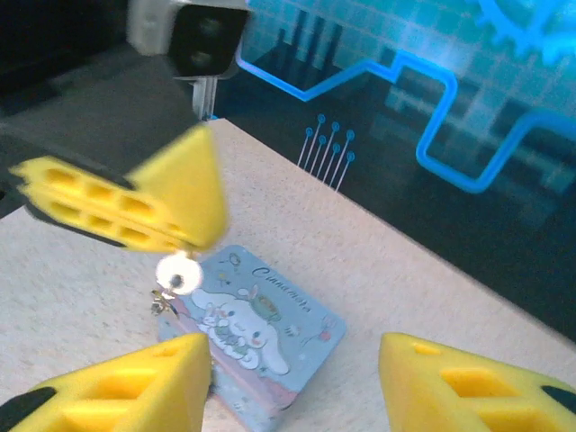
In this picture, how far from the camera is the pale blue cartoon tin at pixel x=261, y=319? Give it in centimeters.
36.7cm.
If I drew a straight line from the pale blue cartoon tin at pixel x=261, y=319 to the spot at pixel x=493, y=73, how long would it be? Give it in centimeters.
48.7cm.
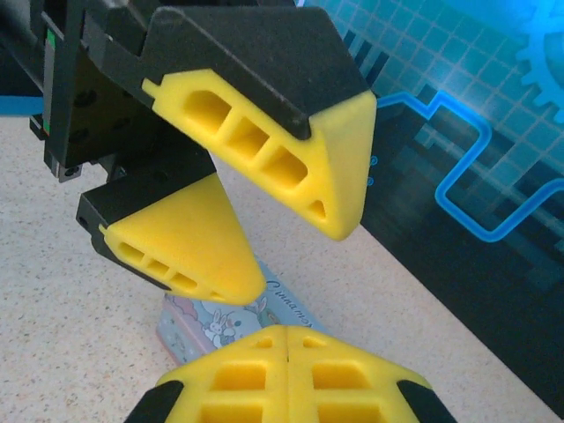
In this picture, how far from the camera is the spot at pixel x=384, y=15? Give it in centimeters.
62.1cm.
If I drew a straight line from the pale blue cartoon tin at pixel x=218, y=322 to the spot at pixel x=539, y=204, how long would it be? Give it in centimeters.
50.3cm.
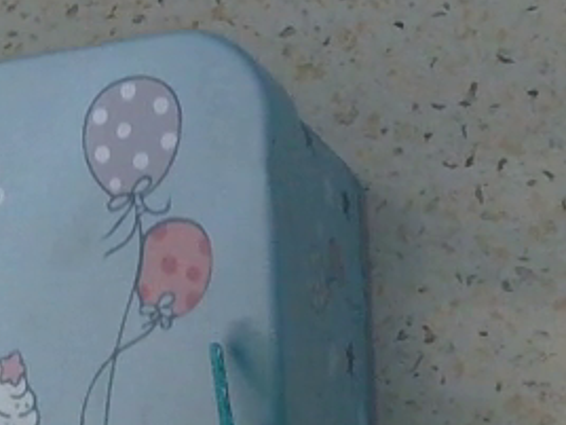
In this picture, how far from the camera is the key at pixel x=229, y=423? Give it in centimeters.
10.1cm.
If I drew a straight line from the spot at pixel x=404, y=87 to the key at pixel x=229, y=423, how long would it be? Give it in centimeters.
10.4cm.
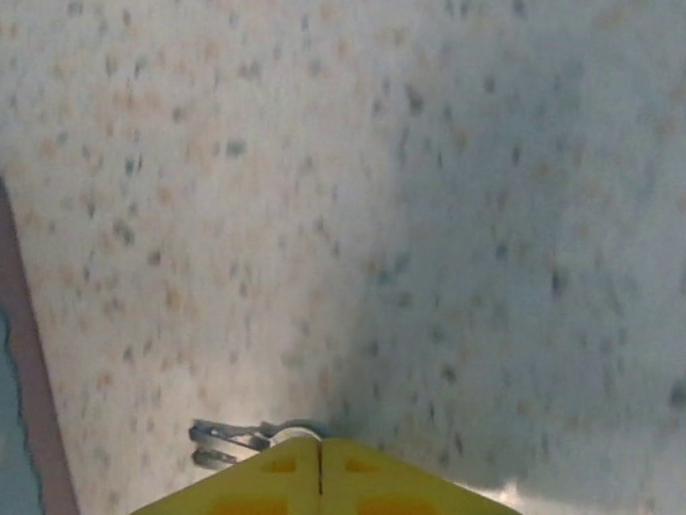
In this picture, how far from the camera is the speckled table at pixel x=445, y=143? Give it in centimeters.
8.2cm.
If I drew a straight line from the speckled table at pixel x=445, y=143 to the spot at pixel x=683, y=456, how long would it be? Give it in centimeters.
6.2cm.
